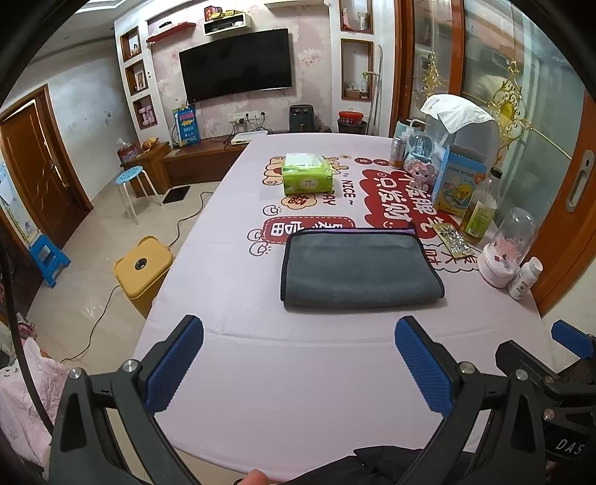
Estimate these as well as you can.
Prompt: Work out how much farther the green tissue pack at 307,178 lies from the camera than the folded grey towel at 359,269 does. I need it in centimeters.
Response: 16 centimeters

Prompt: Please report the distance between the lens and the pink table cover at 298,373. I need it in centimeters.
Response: 31 centimeters

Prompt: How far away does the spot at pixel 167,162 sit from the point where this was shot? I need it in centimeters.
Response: 203 centimeters

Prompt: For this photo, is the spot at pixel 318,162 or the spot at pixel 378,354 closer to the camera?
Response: the spot at pixel 378,354

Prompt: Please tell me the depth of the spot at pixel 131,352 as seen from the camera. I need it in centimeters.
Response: 102 centimeters

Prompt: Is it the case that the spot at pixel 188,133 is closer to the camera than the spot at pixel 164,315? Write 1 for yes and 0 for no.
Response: 0

